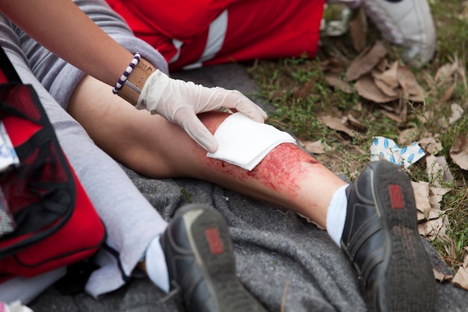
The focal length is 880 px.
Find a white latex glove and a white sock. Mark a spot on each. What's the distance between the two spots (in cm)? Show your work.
White latex glove: pixel (193, 104), depth: about 119.5 cm
White sock: pixel (337, 215), depth: about 109.4 cm
Offset across the image: about 23.4 cm
Depth offset = 119.5 - 109.4 = 10.1 cm
Straight-line distance = sqrt(offset across the image^2 + depth offset^2) = sqrt(23.4^2 + 10.1^2) = 25.5 cm
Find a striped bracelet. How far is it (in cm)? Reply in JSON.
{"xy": [126, 72], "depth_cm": 117.2}
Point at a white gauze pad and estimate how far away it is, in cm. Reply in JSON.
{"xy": [246, 141], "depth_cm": 116.4}
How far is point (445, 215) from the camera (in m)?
1.248
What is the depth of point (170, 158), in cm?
122.7
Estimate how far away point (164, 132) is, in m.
1.218
